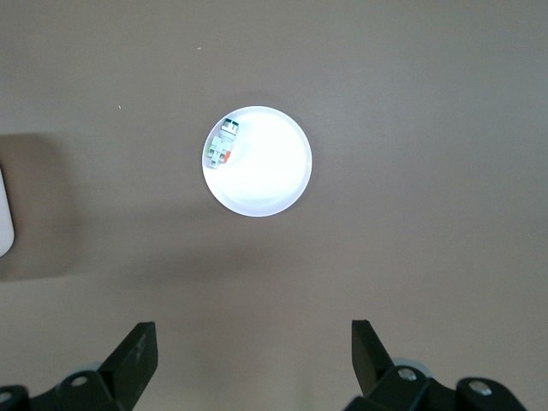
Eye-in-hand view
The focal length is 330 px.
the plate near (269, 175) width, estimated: 7.3 inches
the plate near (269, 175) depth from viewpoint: 22.7 inches
